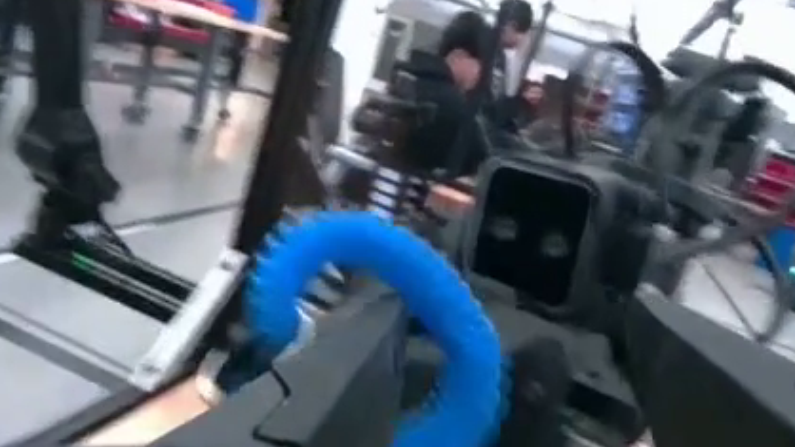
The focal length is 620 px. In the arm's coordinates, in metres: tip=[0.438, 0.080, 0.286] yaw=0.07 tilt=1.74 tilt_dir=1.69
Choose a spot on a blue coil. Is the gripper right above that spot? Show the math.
Blue coil: pixel (445, 434)
Spot straight below the gripper: (510, 367)
Error right in the image ≈ -0.008 m
Error up in the image ≈ -0.006 m
Image right, in the arm's axes = (cos(yaw), sin(yaw)) = (cos(0.07), sin(0.07)) = (0.998, 0.070)
Image up, in the arm's axes = (-sin(yaw), cos(yaw)) = (-0.070, 0.998)
Move = error right * image right + error up * image up = -0.008 * (0.998, 0.070) + (-0.006) * (-0.070, 0.998) = (-0.008, -0.007) m
Goal = tip + move = (0.438, 0.080) + (-0.008, -0.007) = (0.430, 0.073) m
Length of the move = sqrt((-0.008)^2 + (-0.007)^2) = 0.011 m
Lined up (within 0.02 m)? 0.011 < 0.02, so yes
